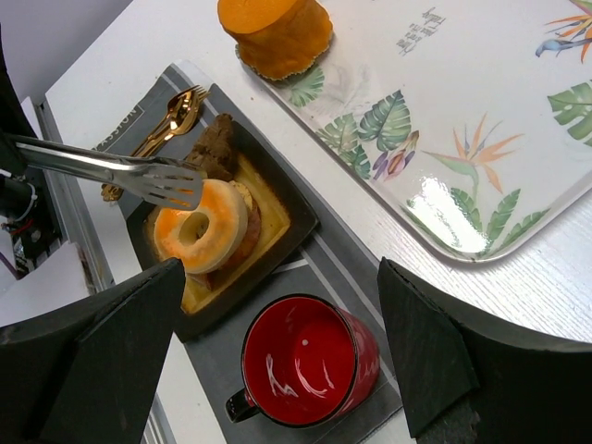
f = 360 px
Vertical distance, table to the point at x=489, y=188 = 0.000 m.
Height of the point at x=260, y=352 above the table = 0.067 m.
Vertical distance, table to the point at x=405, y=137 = 0.000 m.
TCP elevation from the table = 0.198 m.
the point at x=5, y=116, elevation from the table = 0.194 m.
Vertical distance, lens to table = 0.329 m.
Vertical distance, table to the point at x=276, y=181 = 0.023 m.
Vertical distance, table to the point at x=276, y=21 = 0.088 m.
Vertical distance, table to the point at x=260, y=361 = 0.066 m.
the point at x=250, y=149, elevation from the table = 0.022 m.
